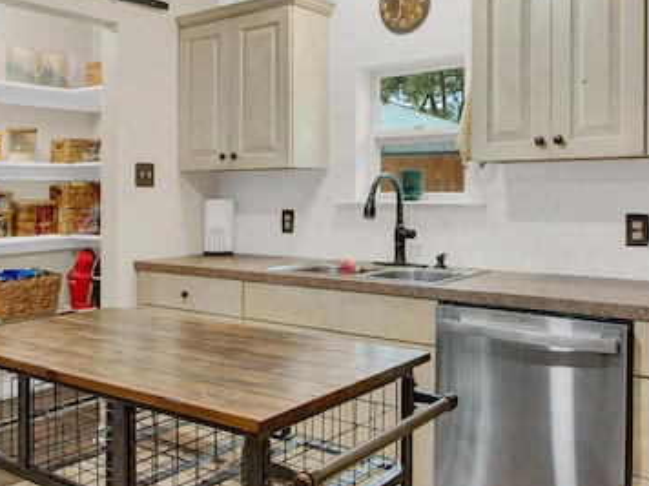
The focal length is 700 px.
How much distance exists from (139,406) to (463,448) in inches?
56.8

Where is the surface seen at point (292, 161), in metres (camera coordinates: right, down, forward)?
(-0.16, -0.41, 3.44)

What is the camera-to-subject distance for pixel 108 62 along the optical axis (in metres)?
3.54

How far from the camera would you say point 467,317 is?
98.2 inches

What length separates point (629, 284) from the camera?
8.76 ft

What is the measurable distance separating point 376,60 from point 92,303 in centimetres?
242

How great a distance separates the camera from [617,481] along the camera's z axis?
2.24 metres

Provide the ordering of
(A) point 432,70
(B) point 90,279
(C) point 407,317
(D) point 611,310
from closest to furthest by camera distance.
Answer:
(D) point 611,310
(C) point 407,317
(A) point 432,70
(B) point 90,279

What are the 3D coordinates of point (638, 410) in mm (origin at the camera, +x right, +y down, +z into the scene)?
(965, 512, 2220)

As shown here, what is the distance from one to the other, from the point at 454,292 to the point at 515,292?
0.21 m

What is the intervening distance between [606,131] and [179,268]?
2.01 meters

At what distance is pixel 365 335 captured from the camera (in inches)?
110

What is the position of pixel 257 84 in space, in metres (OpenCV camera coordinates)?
(-0.34, -0.81, 3.51)

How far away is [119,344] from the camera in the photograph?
1.84 meters

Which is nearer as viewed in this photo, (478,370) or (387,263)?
(478,370)

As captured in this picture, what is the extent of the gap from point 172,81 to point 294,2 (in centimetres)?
87

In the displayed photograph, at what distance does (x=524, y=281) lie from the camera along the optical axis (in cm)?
276

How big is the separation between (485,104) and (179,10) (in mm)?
1931

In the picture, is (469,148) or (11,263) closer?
(469,148)

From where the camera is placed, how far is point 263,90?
349cm

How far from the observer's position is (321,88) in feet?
11.8

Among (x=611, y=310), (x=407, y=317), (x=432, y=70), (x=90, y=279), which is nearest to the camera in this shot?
(x=611, y=310)

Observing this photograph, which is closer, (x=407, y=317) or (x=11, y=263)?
(x=407, y=317)
